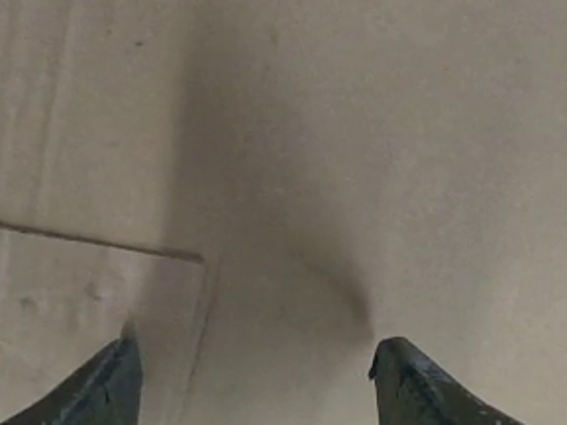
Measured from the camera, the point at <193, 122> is 14 cm away.
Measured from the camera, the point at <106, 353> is 14 cm away.
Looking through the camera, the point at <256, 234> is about 15 cm away.
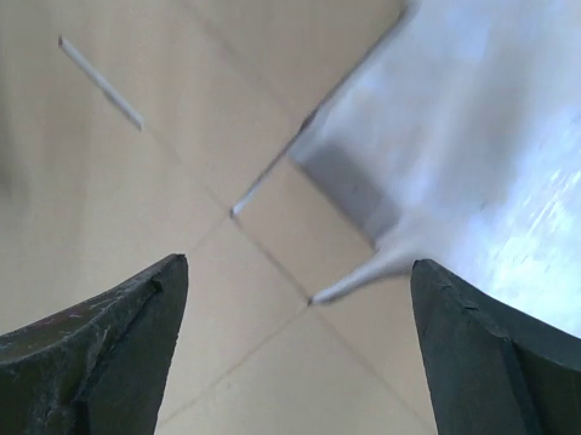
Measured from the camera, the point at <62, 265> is 29 cm away.
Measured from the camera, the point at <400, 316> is 22 cm away.
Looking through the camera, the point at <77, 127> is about 25 cm away.
